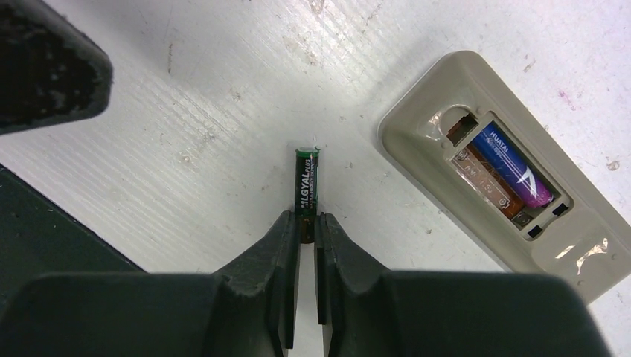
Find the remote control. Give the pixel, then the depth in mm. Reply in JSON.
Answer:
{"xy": [513, 186], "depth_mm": 129}

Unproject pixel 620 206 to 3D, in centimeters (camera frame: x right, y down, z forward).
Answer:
(14.7, 1.4, 15.3)

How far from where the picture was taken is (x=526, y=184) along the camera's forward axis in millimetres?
127

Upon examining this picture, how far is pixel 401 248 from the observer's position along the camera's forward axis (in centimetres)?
15.7

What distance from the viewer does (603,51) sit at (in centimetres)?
13.3

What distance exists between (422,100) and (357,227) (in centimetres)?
6.5

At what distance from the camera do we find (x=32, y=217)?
0.148 metres

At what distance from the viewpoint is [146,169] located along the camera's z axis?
0.143m

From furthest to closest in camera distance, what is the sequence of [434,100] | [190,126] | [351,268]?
[190,126]
[434,100]
[351,268]

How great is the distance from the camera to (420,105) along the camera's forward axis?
11.9 cm

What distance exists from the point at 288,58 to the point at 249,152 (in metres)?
0.043

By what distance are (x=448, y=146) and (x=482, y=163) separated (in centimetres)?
2.1

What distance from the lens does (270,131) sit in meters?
0.139

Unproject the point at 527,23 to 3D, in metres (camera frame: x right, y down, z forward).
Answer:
(0.087, -0.062, 0.129)

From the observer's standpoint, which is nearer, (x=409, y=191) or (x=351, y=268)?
(x=351, y=268)

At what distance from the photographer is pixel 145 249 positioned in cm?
15.4

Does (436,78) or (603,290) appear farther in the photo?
(603,290)

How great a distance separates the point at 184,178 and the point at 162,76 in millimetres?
44
